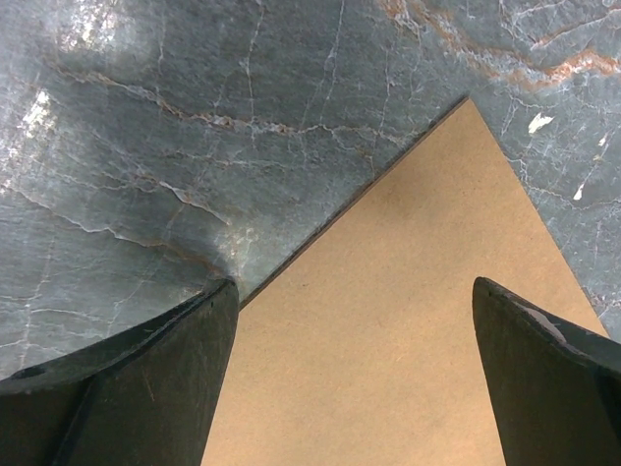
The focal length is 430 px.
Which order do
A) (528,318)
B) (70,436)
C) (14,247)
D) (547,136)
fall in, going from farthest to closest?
(547,136) > (14,247) > (528,318) > (70,436)

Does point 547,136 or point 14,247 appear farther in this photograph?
point 547,136

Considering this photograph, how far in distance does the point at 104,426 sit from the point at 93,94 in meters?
0.080

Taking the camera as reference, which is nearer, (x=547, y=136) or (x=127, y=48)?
(x=127, y=48)

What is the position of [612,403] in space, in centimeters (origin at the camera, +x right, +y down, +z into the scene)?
(4.8, 2.7, 6.1)

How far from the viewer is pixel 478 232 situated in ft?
0.563

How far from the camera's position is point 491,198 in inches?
6.46

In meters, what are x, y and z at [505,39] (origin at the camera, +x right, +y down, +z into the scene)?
(0.064, -0.063, 0.133)

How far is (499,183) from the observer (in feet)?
0.530

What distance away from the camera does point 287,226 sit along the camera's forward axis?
5.78 inches

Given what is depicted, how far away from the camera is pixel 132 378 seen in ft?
0.277

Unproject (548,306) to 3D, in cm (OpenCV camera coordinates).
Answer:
(12.6, 3.9, 21.1)

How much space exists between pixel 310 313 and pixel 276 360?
26 mm

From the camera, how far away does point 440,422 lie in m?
0.237

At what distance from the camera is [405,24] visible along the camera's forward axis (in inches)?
4.84

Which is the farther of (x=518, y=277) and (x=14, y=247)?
(x=518, y=277)

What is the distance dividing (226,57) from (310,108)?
0.027 metres

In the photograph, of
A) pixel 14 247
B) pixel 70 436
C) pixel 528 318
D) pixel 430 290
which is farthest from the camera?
pixel 430 290

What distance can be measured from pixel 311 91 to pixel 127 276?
0.082 meters

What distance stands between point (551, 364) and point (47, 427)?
8.8 centimetres

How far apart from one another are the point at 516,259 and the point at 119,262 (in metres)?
0.161

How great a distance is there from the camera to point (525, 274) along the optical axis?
0.193m

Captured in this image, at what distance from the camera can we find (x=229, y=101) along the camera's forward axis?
12.2 centimetres
